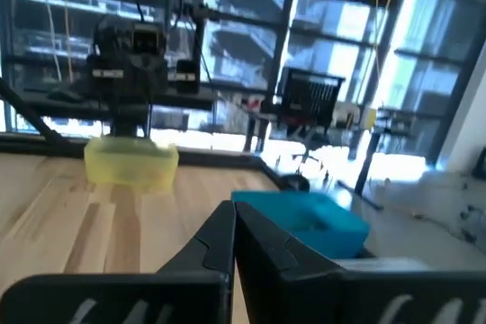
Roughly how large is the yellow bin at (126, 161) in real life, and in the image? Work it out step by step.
Real span ≈ 17.6 cm
Edges: (84, 156), (175, 168)
Span in pixels = √((175 − 84)² + (168 − 156)²) = 92 px
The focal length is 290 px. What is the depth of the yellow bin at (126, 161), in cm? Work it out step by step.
Depth = focal length × real span / span in pixels = 290 × 17.6 / 92 = 55.5 cm
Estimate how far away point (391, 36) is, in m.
3.977
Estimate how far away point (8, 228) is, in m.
0.400
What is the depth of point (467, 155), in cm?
453.5
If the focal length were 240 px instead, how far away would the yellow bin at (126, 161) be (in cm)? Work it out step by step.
Depth = focal length × real span / span in pixels = 240 × 17.6 / 92 = 45.9 cm
